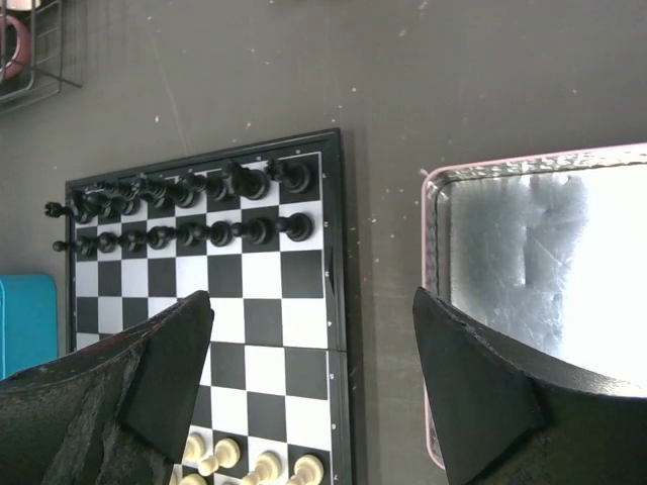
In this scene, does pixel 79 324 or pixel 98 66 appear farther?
pixel 98 66

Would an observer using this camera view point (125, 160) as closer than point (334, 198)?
No

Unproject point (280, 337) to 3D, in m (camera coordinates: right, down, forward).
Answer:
(-0.032, 0.069, 0.298)

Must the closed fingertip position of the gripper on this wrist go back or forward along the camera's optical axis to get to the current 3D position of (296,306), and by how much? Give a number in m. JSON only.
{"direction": "forward", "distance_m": 0.143}

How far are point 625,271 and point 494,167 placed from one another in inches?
3.69

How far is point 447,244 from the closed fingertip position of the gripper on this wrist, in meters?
0.146

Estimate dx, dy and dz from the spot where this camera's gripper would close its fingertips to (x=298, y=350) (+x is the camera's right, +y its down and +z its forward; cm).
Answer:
(-1.4, 5.7, 14.2)

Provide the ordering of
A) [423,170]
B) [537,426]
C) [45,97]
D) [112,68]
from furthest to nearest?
[45,97] > [112,68] > [423,170] > [537,426]

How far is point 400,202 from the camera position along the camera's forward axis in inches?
11.13

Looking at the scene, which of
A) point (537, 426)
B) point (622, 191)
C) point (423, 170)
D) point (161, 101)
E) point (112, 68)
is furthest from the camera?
point (112, 68)

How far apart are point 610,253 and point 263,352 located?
23.8cm

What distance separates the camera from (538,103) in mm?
247

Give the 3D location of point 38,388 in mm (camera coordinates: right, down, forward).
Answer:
(-45, 23, 62)

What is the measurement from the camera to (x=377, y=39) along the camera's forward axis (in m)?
0.294

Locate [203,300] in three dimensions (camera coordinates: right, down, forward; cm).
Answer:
(-4.1, 1.9, 13.6)

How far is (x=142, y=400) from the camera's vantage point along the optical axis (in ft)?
0.289

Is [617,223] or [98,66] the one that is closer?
[617,223]

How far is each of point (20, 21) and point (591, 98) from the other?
571mm

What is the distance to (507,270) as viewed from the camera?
0.816 ft

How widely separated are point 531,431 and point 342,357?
0.213m

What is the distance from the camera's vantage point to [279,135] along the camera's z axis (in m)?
0.328

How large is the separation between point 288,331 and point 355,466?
0.107m

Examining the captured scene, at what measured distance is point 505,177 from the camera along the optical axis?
9.82 inches

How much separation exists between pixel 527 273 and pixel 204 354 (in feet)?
0.655

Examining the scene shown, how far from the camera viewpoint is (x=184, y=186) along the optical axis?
1.075ft

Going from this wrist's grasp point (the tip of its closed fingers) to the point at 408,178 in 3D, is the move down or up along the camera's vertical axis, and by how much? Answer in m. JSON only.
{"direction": "up", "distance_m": 0.068}

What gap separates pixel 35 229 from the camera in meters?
0.473
